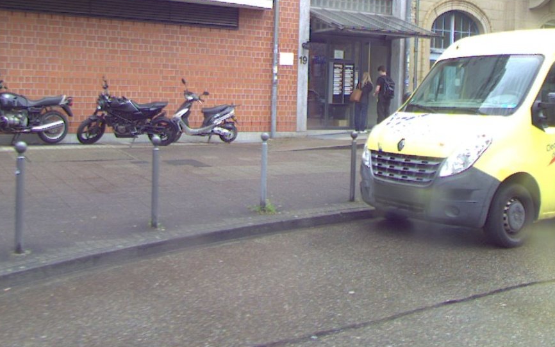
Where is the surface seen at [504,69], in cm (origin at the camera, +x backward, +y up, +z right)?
(-868, 139, 314)

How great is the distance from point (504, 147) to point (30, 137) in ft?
29.4

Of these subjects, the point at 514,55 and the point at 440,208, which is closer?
the point at 440,208

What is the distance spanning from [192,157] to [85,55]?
156 inches

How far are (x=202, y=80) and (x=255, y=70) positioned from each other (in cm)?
143

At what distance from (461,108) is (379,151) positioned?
1.06 m

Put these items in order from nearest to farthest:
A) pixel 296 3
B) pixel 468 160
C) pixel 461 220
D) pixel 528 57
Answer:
pixel 468 160 < pixel 461 220 < pixel 528 57 < pixel 296 3

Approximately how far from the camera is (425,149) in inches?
275

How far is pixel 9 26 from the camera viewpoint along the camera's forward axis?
12243 mm

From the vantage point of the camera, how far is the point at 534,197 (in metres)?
7.17

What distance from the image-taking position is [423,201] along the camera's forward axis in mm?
6940

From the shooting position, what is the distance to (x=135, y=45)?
538 inches

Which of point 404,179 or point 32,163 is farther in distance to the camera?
point 32,163

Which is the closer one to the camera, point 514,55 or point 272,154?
point 514,55

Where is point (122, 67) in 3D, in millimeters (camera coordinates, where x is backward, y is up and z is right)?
(-13585, 2218, -3400)

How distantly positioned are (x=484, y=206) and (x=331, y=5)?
36.7 feet

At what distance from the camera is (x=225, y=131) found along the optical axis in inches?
556

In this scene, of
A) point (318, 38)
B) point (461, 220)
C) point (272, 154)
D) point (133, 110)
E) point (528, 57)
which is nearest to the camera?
point (461, 220)

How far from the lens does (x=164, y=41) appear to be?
1401 centimetres

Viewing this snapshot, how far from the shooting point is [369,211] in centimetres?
730

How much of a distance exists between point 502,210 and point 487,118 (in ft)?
3.11

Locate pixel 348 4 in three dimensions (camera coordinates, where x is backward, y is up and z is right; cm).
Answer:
(-1703, 447, 195)

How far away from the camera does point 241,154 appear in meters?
11.4
